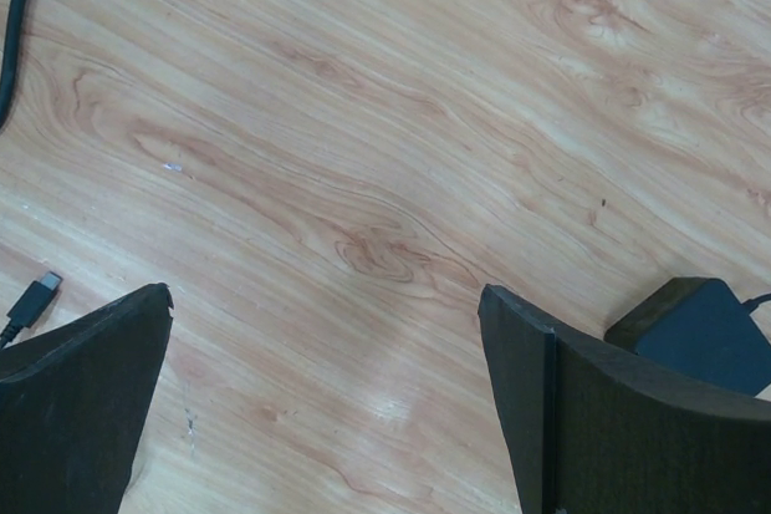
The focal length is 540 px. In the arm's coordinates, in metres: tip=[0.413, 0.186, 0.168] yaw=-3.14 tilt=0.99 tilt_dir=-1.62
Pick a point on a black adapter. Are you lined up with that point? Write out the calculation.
Black adapter: at (692, 330)
Going straight down, the gripper lands at: (313, 295)
Gap right in the picture ~ 0.193 m
Gap up in the picture ~ -0.016 m
Picture right, in the arm's axes = (cos(yaw), sin(yaw)) = (cos(-3.14), sin(-3.14)) = (-1.000, -0.002)
Picture up, in the arm's axes = (-sin(yaw), cos(yaw)) = (0.002, -1.000)
Move = gap right * picture right + gap up * picture up = 0.193 * (-1.000, -0.002) + (-0.016) * (0.002, -1.000) = (-0.193, 0.016) m
New position = tip + move = (0.413, 0.186) + (-0.193, 0.016) = (0.220, 0.202) m
Distance to move = sqrt((-0.193)**2 + 0.016**2) = 0.194 m
Lined up (within 0.02 m)? 0.194 >= 0.02, so no
